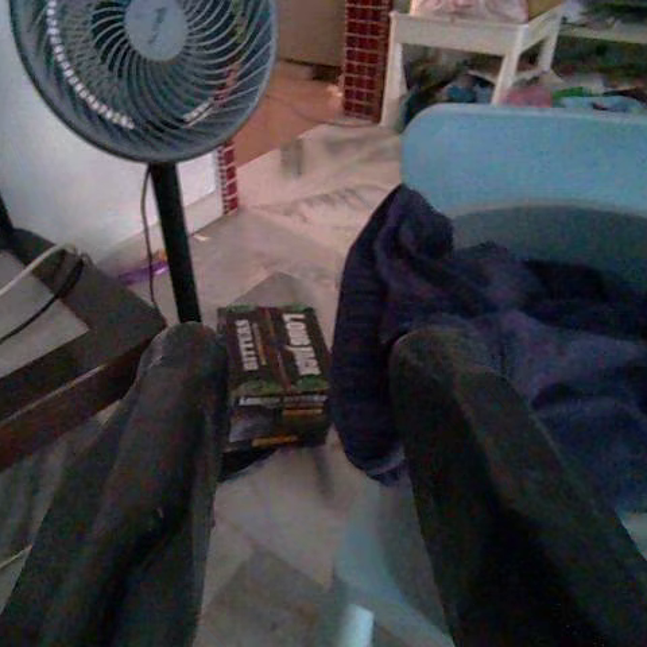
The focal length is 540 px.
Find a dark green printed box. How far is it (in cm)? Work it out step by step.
Position in the image: (272, 371)
Edge pixels: (270, 307), (281, 446)
Apparent size = sqrt((281 - 270)^2 + (446 - 307)^2) = 139 px
Physical size: about 27.7 cm
Depth = focal length * physical size / apparent size = 540 * 27.7 / 139 = 107.6 cm
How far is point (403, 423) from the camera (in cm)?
9.6
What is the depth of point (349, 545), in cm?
59.3
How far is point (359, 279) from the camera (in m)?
0.361
